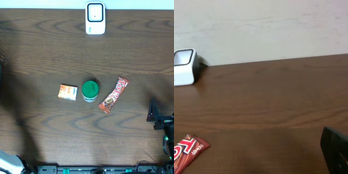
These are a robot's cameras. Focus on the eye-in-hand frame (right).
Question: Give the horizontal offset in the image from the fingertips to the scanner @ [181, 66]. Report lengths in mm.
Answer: For the scanner @ [181, 66]: 178 mm to the left.

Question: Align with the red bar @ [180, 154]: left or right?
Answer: Confirmed: left.

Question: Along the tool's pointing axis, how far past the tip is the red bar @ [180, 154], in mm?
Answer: That'd be 117 mm.

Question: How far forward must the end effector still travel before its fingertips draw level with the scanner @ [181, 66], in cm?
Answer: Looks like 38.7 cm.

